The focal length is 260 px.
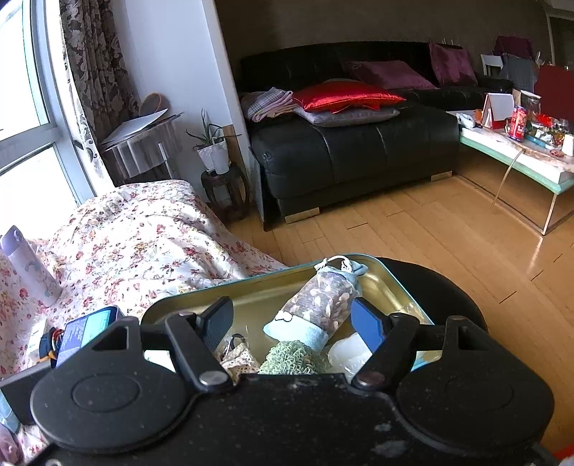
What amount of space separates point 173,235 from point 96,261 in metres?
0.192

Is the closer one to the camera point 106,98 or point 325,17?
point 106,98

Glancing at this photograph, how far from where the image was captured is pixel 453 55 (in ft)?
6.474

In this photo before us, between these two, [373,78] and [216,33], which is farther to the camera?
[373,78]

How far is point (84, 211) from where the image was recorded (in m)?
0.631

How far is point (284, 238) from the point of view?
3.499 ft

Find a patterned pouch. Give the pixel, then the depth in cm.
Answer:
(319,305), 26.0 cm

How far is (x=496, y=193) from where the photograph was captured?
1015mm

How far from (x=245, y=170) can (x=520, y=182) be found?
4.817ft

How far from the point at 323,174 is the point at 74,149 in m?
1.283

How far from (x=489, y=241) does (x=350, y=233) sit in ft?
1.793

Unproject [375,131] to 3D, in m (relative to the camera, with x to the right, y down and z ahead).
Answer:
(0.322, -0.416, 0.978)

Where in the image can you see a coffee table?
[520,154]

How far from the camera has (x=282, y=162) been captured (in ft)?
3.146

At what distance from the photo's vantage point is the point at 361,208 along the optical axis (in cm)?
112.6

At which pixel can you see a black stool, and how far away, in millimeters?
(448,287), 364 millimeters

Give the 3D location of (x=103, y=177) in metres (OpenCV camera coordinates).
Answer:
(-0.751, -0.230, 0.844)

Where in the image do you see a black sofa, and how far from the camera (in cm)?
(359, 151), 99.4 cm

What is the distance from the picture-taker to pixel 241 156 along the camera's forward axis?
121.9 cm

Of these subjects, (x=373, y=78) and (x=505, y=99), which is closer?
(x=505, y=99)

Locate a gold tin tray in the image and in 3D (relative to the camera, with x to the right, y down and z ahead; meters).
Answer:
(258, 298), at (-0.043, 0.075, 0.317)

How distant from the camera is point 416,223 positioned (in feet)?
3.197
